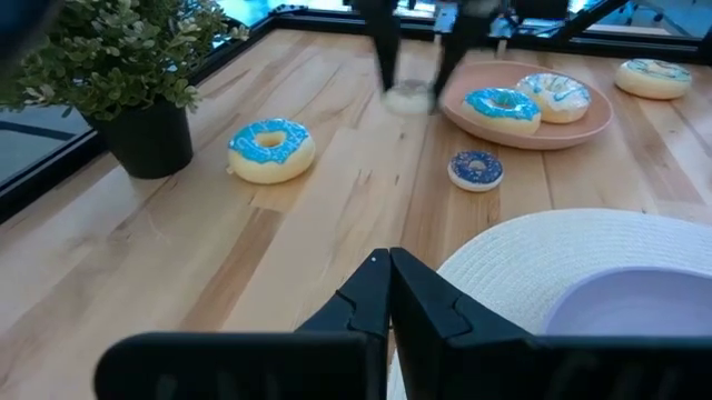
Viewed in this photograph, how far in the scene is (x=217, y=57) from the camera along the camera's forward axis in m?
0.540

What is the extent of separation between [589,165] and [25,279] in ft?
1.589

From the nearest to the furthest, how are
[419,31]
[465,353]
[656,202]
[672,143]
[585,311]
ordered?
[465,353] < [585,311] < [656,202] < [672,143] < [419,31]

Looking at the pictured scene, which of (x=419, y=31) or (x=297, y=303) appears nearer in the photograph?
(x=297, y=303)

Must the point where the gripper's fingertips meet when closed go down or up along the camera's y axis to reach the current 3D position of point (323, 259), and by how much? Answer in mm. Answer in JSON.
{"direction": "down", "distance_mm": 22}

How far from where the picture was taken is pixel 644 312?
222 millimetres

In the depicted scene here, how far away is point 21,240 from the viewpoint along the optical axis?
280mm

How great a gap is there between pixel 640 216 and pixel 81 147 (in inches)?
20.39

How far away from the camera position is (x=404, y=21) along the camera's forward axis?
2.093ft

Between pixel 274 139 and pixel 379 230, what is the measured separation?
141mm

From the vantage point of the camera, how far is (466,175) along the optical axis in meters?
0.320

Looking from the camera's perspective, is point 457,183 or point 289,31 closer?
point 457,183

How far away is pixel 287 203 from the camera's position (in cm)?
31.3

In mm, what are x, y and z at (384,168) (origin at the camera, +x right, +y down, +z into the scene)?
(25, -35, 350)

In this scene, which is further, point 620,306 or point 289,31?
point 289,31

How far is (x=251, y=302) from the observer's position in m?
0.239

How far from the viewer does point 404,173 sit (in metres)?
0.344

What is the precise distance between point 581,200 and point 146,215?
14.79 inches

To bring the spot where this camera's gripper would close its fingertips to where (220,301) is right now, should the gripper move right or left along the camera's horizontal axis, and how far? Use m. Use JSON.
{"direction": "left", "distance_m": 0.102}

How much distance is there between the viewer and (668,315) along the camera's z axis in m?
0.221

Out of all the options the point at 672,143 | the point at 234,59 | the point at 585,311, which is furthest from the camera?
the point at 234,59

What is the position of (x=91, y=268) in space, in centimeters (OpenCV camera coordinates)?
(-19.5, 4.7, 26.1)

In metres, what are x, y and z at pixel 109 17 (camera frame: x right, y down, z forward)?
(-0.157, -0.118, 0.224)

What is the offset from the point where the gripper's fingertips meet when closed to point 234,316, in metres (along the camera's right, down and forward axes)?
(-0.091, 0.053, 0.123)

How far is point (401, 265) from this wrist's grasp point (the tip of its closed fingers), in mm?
18

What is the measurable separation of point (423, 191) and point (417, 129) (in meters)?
0.108

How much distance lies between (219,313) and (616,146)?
415 mm
